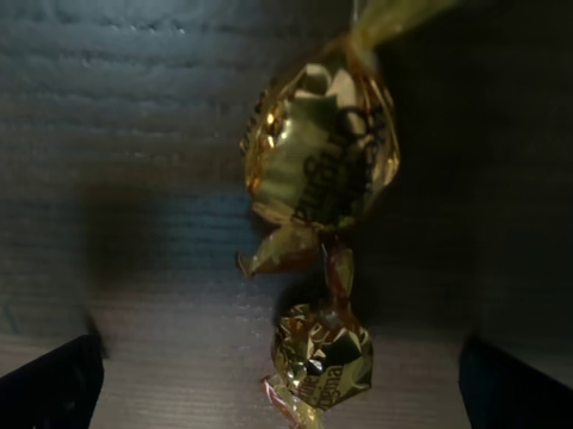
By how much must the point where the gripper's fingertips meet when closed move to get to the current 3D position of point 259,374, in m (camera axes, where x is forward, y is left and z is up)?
(0.003, 0.007, -0.011)

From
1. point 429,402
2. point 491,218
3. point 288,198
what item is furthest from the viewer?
point 429,402

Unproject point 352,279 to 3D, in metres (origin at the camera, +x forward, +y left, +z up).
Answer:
(0.074, -0.013, -0.012)

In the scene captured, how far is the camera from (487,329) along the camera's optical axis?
9.1 cm

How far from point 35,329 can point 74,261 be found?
2.7 cm

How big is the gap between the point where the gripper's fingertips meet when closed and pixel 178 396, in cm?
3.7

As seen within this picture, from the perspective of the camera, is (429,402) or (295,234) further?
(429,402)

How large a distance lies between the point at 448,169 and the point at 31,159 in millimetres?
73

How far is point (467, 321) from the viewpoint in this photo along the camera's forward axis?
0.294ft

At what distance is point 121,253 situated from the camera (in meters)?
0.08

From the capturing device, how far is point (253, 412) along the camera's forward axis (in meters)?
0.11

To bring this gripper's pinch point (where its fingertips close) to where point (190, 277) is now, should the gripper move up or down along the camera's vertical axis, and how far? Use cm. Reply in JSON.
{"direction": "up", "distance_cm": 1.8}

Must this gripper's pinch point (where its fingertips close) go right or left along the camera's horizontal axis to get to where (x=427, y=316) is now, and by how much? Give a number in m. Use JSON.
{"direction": "right", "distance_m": 0.032}

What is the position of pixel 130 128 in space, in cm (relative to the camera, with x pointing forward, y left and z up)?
(6.5, 2.6, 1.4)

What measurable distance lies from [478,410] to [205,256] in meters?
0.07

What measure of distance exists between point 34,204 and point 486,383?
0.10 meters

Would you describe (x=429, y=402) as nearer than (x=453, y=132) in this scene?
No

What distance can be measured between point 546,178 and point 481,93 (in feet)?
0.07

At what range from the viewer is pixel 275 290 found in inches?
3.35

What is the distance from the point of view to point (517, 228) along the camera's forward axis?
0.246ft

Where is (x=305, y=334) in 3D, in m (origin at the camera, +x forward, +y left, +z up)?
(0.077, -0.004, -0.024)

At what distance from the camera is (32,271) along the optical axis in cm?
8.3

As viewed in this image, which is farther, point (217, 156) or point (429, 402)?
point (429, 402)

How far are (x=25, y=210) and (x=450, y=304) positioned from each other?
0.09 metres

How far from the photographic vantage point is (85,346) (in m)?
0.09

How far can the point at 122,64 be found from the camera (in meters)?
0.06

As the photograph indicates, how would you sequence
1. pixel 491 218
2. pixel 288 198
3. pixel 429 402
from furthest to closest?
pixel 429 402 > pixel 491 218 > pixel 288 198
